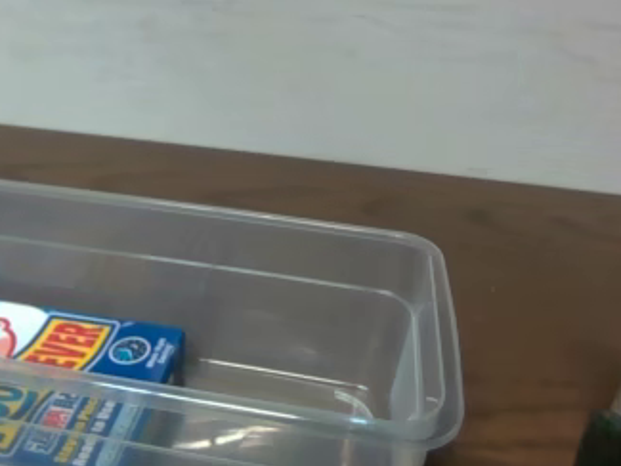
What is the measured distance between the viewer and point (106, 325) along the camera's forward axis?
31.3 centimetres

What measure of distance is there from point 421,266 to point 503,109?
0.33 m

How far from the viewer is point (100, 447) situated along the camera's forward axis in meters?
0.22

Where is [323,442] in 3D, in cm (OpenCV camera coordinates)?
(0.4, 6.9, 20.5)

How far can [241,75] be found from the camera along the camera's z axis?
0.59 meters

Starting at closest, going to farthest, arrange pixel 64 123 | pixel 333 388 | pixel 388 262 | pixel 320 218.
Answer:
pixel 388 262 → pixel 333 388 → pixel 320 218 → pixel 64 123

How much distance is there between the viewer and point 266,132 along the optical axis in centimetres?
61.4

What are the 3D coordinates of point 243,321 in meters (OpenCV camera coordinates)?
(-0.037, 0.049, 0.338)

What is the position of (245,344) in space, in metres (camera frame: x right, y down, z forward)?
(-0.037, 0.063, 0.347)

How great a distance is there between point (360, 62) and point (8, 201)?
1.168ft

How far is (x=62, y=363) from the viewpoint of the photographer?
28.3 centimetres

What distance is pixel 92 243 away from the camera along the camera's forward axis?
32.4 centimetres

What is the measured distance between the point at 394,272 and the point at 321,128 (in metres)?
0.32

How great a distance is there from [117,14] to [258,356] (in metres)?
0.39

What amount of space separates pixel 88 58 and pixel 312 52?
221 mm

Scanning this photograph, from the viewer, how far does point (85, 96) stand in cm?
61.5

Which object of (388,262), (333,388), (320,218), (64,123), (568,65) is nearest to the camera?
(388,262)

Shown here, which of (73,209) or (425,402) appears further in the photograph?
(73,209)

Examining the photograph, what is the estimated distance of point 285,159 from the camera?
615 mm

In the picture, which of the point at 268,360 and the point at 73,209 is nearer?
the point at 73,209

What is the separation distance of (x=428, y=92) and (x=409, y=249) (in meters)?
0.32

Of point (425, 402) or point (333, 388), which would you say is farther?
point (333, 388)

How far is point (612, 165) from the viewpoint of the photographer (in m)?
0.60
